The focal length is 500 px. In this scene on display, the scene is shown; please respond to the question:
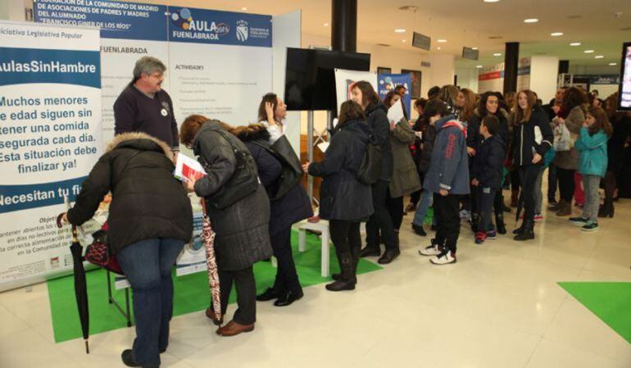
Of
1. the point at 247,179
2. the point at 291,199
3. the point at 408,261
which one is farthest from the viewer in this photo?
the point at 408,261

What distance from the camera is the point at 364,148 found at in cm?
350

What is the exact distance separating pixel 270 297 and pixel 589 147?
12.8ft

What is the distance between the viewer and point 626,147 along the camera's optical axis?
23.8 ft

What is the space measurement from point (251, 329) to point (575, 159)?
4.73 metres

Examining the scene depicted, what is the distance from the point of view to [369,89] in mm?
3926

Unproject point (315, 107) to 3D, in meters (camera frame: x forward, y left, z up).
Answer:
(4.76, 0.00, 0.72)

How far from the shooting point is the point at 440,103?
425 cm

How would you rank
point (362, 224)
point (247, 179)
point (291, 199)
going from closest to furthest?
point (247, 179) < point (291, 199) < point (362, 224)

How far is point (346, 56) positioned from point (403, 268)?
2140 mm

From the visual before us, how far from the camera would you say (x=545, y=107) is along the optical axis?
6668 mm

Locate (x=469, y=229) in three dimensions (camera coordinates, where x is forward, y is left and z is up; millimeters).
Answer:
(5551, -1705, -498)

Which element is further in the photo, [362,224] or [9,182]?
[362,224]

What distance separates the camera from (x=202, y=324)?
3178 millimetres

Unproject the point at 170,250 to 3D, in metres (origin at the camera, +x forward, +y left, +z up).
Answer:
(2.53, 0.73, -0.33)

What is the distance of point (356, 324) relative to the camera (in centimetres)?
319

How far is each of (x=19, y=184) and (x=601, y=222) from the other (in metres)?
6.00

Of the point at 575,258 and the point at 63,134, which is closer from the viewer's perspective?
the point at 63,134

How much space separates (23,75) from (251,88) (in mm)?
2252

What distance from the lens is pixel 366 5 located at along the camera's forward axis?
8133 millimetres

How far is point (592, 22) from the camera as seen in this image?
32.2ft

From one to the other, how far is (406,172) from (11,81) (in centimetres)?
322

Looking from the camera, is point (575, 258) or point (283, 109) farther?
point (575, 258)
